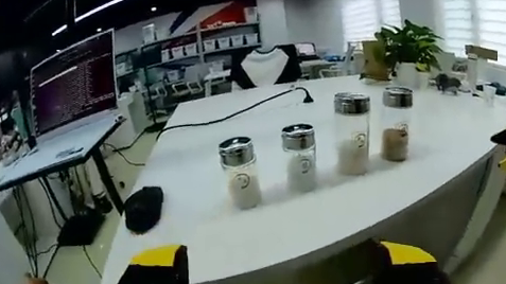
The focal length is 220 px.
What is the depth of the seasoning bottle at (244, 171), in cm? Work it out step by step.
Real size ≈ 3.8 cm
Edges: (227, 175), (256, 170)
Size in pixels = √((256 - 227)² + (175 - 170)²) = 29 px
Depth = focal length × real size / size in pixels = 220 × 3.8 / 29 = 28.8 cm
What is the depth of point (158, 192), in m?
0.32
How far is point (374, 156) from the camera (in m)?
0.39
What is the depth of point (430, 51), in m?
0.91
